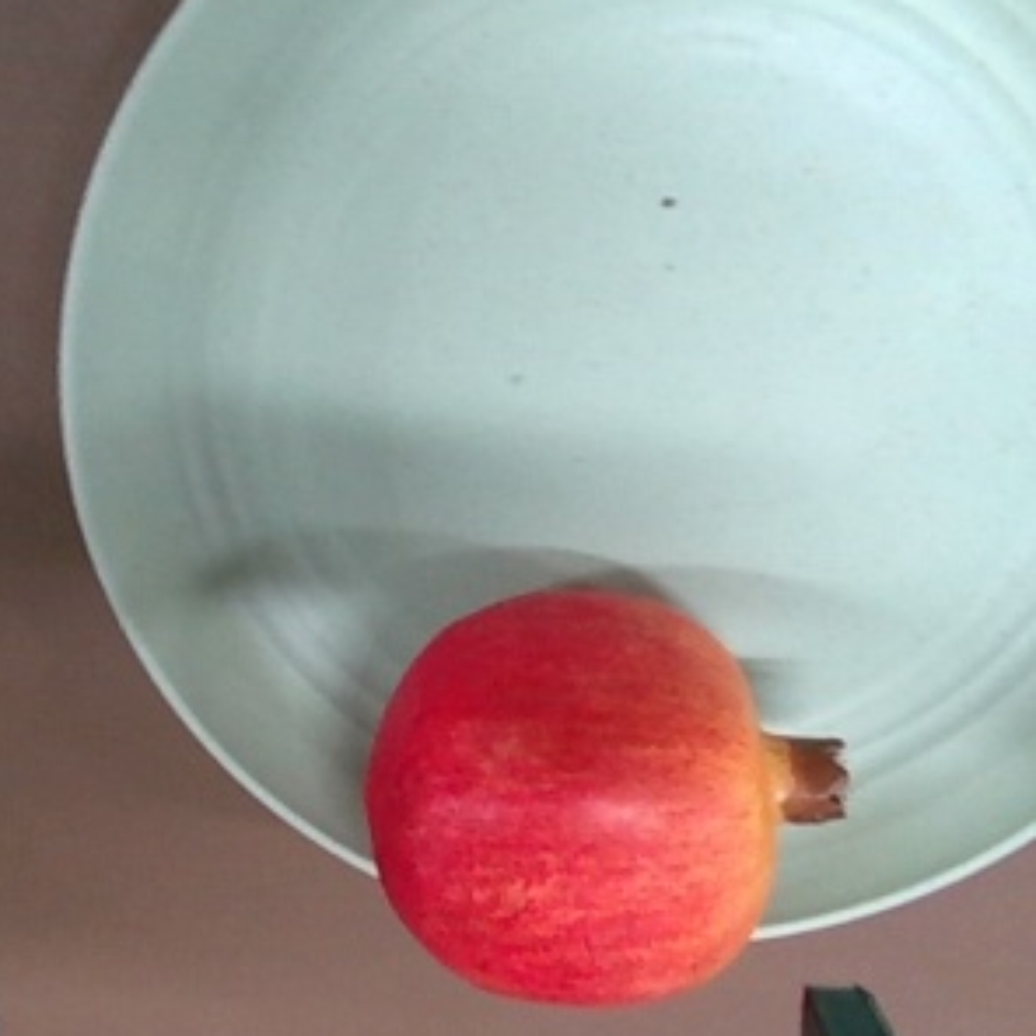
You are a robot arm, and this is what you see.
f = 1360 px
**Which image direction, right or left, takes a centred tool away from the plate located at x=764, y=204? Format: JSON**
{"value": "left"}

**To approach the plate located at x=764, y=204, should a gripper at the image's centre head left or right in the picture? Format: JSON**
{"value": "right"}

